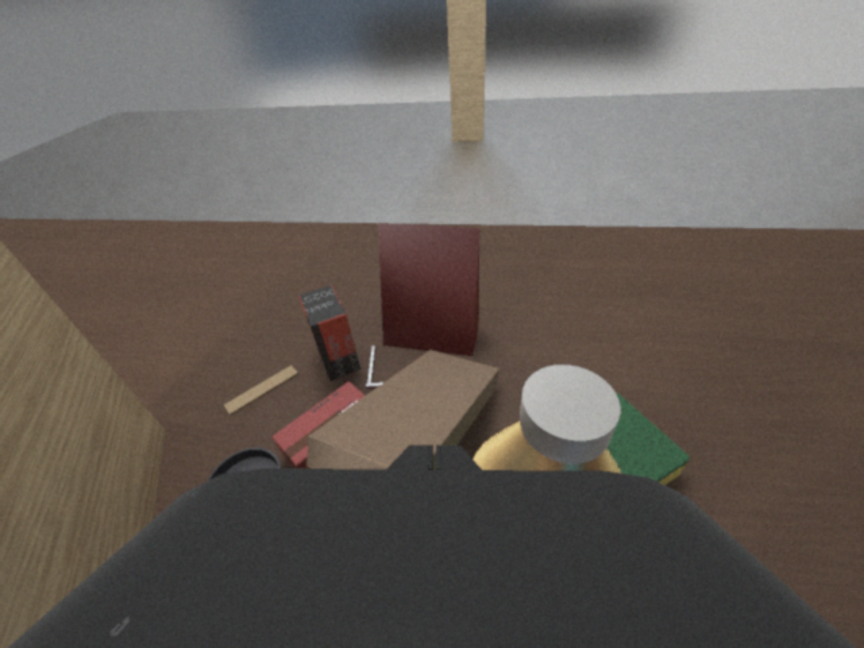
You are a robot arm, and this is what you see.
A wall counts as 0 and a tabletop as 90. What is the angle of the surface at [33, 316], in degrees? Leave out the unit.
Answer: 0
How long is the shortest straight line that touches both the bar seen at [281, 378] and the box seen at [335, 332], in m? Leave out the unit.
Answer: 0.026
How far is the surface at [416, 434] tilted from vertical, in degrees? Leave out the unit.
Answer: 63
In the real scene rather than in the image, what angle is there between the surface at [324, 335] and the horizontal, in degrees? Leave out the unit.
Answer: 90
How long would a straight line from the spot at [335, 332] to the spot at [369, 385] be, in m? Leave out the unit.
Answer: 0.062
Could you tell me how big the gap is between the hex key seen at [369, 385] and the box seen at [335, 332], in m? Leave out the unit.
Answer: 0.008
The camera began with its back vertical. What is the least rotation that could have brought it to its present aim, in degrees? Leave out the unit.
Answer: 42
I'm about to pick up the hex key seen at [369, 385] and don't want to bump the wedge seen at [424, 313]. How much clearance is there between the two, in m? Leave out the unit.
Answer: 0.008
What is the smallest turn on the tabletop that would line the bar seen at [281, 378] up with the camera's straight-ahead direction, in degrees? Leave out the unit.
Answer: 52
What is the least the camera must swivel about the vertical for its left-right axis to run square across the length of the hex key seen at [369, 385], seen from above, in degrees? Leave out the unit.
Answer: 2
